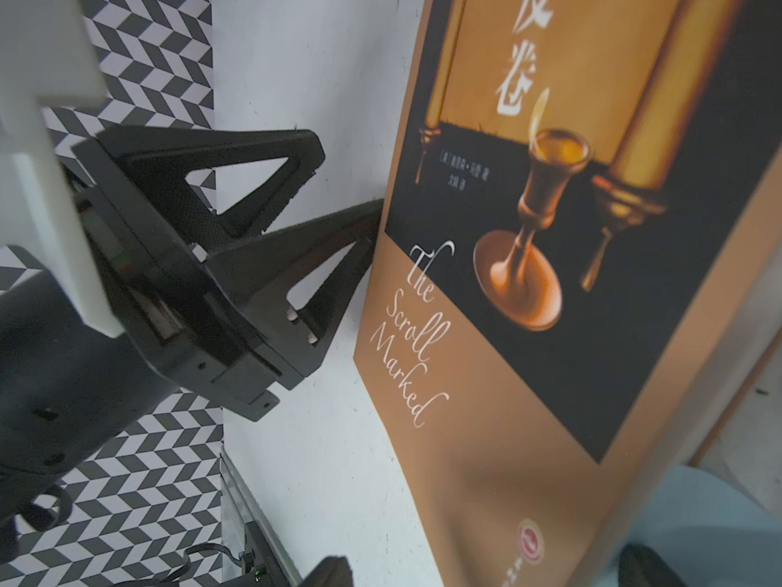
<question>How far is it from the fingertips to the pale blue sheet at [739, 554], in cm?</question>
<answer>6.4 centimeters</answer>
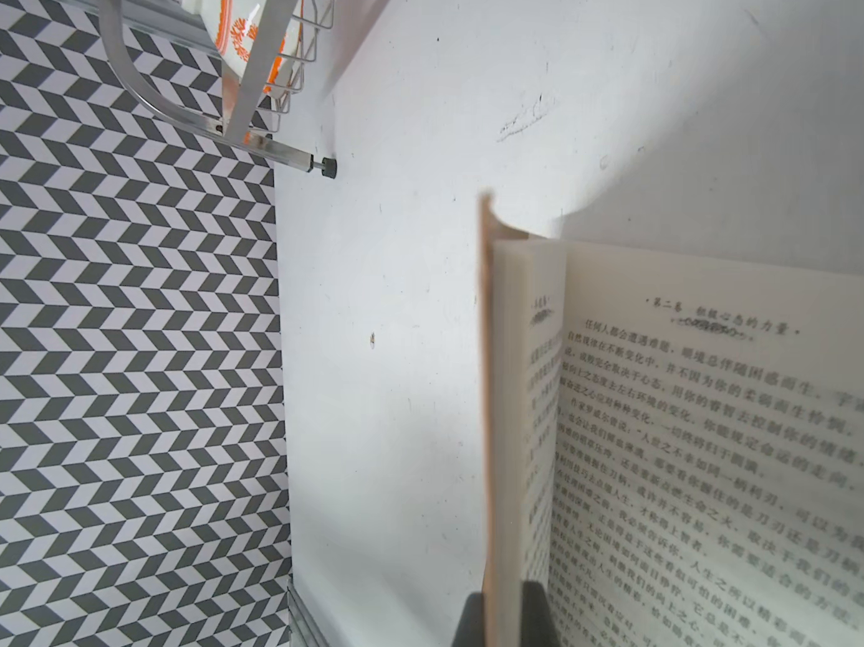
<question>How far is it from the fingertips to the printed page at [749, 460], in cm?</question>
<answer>9.0 centimeters</answer>
